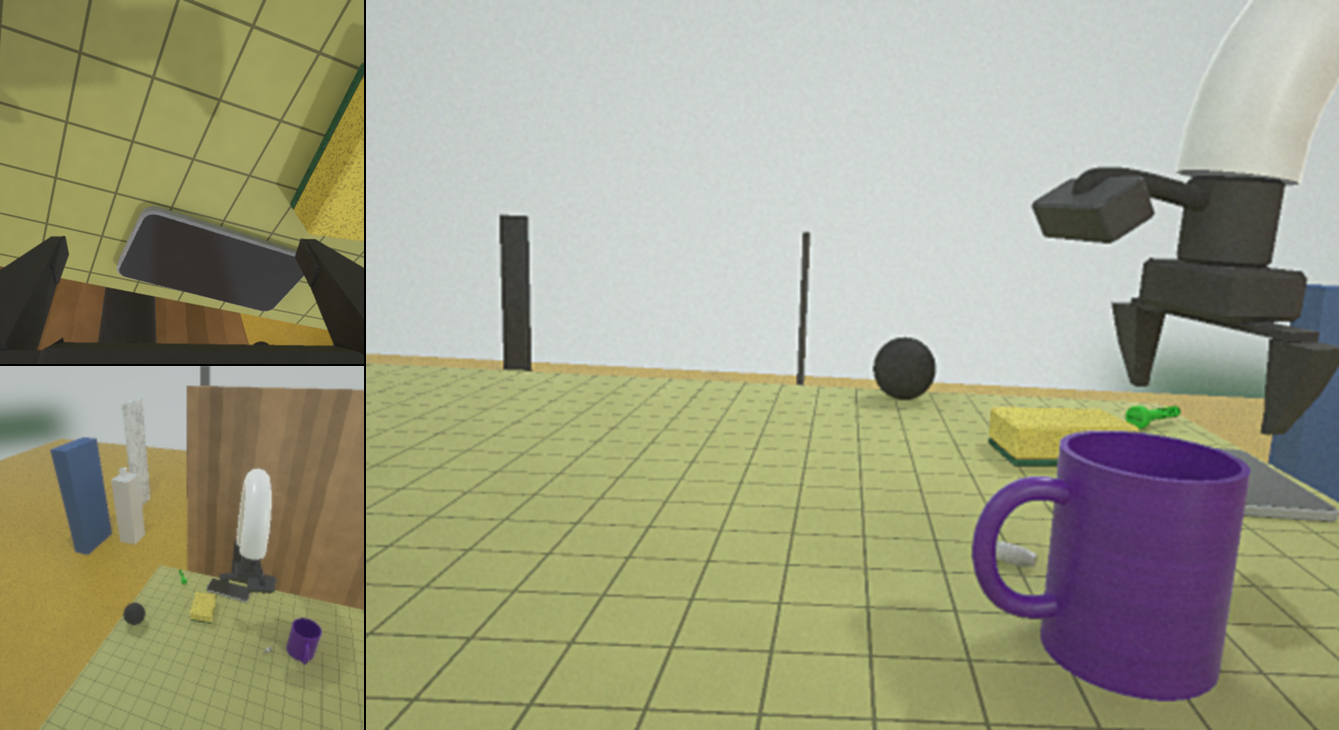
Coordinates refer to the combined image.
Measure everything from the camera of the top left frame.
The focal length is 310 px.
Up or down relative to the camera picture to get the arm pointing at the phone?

Down

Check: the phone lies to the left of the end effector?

Nope

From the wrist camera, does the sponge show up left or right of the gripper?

Right

